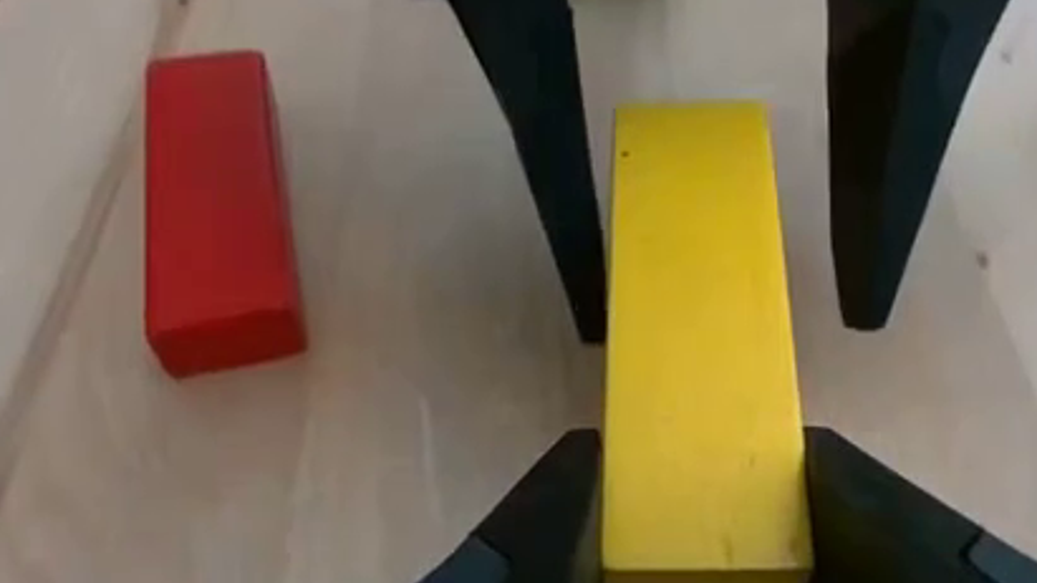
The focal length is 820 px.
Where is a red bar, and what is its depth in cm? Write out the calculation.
Pixel: (218, 208)
Opposite edges: (145, 220), (288, 206)
Size in pixels = sqrt((288 - 145)^2 + (220 - 206)^2) = 144 px
True size ≈ 2.5 cm
Depth = focal length * true size / size in pixels = 820 * 2.5 / 144 = 14.2 cm
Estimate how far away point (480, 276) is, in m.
0.167
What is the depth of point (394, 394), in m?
0.148
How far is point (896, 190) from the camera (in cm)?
13.0
